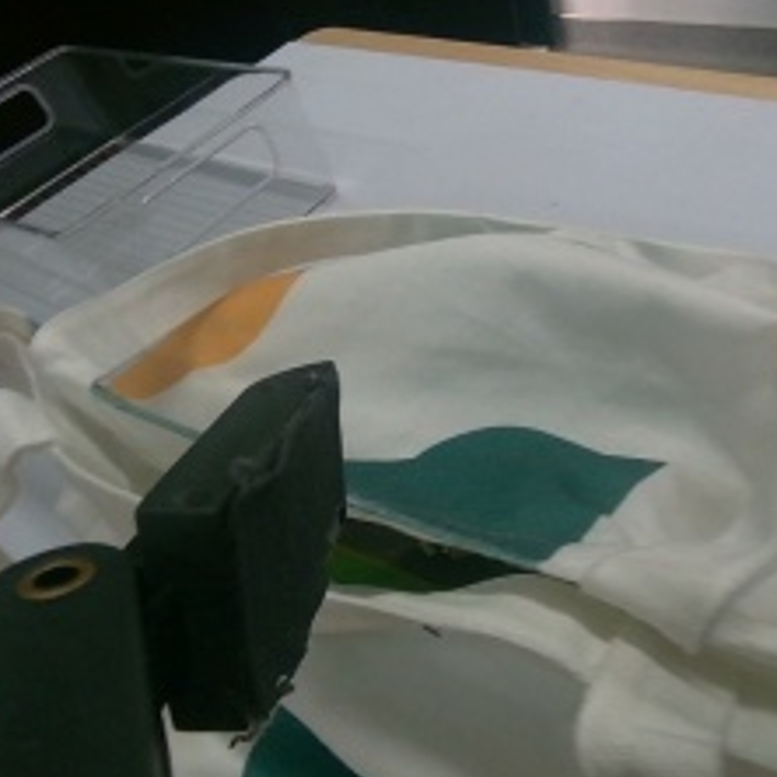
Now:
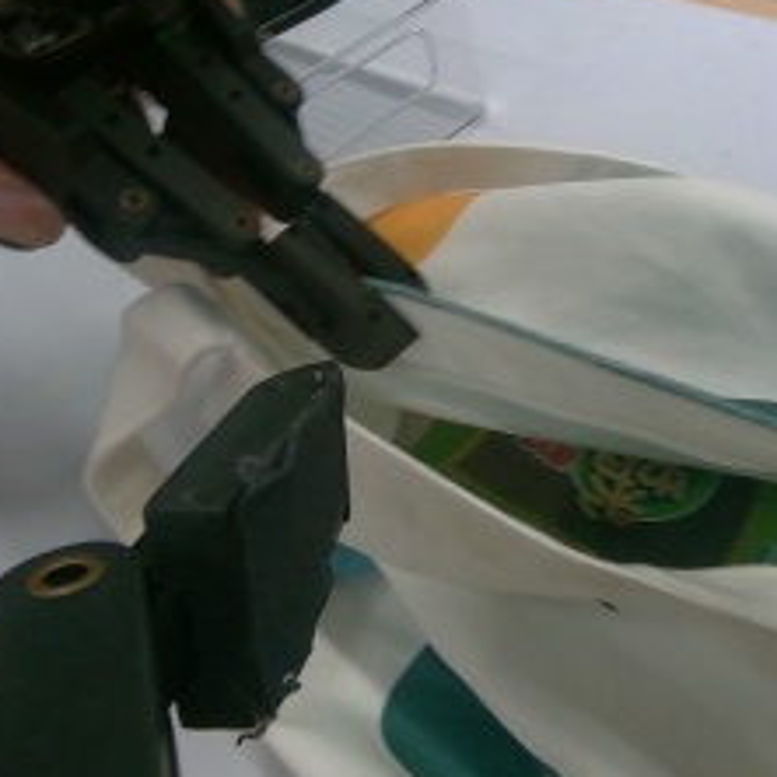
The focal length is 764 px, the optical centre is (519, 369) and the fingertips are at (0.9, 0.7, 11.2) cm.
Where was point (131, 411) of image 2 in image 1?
out of view
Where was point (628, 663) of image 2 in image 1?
[446, 682]
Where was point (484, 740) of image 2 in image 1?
out of view
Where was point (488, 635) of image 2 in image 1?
[323, 676]
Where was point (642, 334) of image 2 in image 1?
[459, 380]
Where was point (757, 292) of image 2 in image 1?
[554, 328]
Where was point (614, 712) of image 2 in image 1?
[442, 732]
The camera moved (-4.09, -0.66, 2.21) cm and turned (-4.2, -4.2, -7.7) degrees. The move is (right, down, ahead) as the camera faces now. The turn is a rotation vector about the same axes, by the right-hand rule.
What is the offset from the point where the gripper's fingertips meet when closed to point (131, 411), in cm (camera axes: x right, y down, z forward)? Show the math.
Match in image 1: out of view, so can't triangulate
Estimated depth ≈ 22.6 cm
Right of the camera = (x - centre x) · depth / focal length = (131 - 519) · 22.6 / 764 = -11.5 cm
Down from the camera = (y - centre y) · depth / focal length = (411 - 369) · 22.6 / 764 = 1.2 cm
From the fingertips = (right, down, depth) - fingertips = (-11.5, 1.2, 22.6) - (0.9, 0.7, 11.2) = (-12.4, 0.5, 11.4) cm
Is that point where the fingertips would close? no
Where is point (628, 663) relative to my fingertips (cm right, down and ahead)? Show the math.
Match in image 1: (446, 682)
Lens distortion: small
Without the rotation = (446, 682) rotated by (4.2, 4.2, 7.7) degrees = (467, 608)
Shift in x = 467 - 628 = -161 px
Pixels from centre = 467 - 519 = -52 px
Depth = (focal length · move right - pixels from centre · move ahead) / shift = (764 · (-4.09) - (-52) · 2.21) / (-161) = (-3124.76 - (-114.92)) / (-161) = -3009.84 / (-161) = 18.7 cm
Right of the camera = (x - centre x) · depth / focal length = (628 - 519) · 18.7 / 764 = 2.7 cm
Down from the camera = (y - centre y) · depth / focal length = (663 - 369) · 18.7 / 764 = 7.2 cm
From the fingertips = (right, down, depth) - fingertips = (2.7, 7.2, 18.7) - (0.9, 0.7, 11.2) = (1.8, 6.5, 7.5) cm
Is that point where the fingertips would close? no
